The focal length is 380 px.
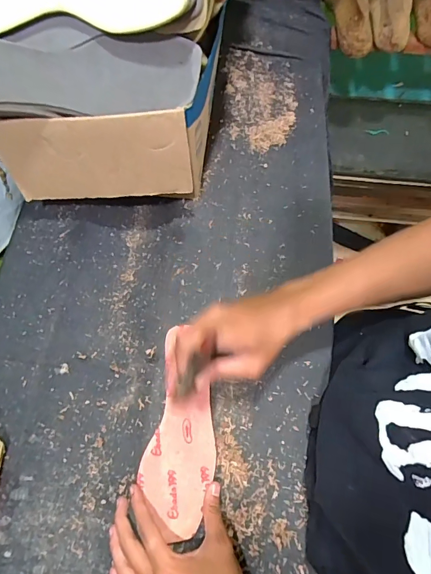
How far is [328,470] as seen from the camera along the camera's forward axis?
0.339 metres

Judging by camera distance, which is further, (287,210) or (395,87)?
(395,87)

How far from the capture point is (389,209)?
117.2cm

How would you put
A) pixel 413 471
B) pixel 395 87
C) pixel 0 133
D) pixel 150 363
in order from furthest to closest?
1. pixel 395 87
2. pixel 150 363
3. pixel 0 133
4. pixel 413 471

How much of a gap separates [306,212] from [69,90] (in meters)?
0.347

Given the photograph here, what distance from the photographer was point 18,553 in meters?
0.421

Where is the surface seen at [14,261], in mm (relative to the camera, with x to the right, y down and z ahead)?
(-284, -37, 529)

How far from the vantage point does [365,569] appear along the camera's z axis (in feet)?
0.961

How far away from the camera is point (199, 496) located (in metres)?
0.427

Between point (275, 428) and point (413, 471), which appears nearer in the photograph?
point (413, 471)

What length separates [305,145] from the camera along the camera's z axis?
1.975 feet

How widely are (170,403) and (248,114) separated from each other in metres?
0.478

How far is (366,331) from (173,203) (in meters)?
0.329

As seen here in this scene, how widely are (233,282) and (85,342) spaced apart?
21.7 cm

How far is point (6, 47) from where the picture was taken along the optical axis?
358mm

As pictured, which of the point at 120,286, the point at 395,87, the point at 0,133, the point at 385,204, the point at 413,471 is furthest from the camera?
the point at 385,204

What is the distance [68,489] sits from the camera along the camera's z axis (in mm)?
451

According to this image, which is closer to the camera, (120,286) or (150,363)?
(150,363)

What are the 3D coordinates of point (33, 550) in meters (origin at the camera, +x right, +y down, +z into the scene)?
(-0.205, 0.296, 0.426)

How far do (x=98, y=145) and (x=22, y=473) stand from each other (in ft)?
1.291

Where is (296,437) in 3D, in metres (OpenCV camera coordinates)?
(0.095, 0.178, 0.454)

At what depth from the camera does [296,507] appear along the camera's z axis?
430 millimetres
